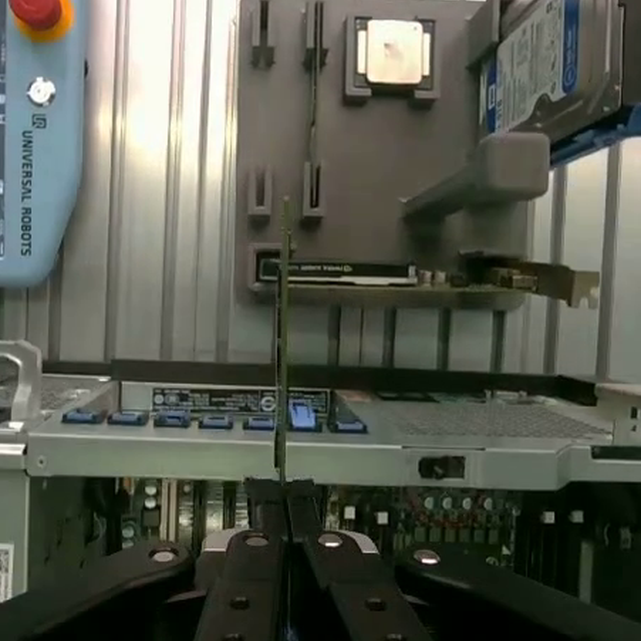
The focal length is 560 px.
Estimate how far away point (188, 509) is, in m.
0.378
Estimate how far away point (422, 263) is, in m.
0.394
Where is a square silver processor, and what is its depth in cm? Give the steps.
Location: (395, 44)
Edge pixels: (393, 84), (397, 21)
Size in the image = √((397 - 393)² + (84 - 21)²) = 63 px
True size ≈ 4.4 cm
Distance from the camera = focal length × true size / size in the image = 560 × 4.4 / 63 = 39.1 cm
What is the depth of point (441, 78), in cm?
39.0
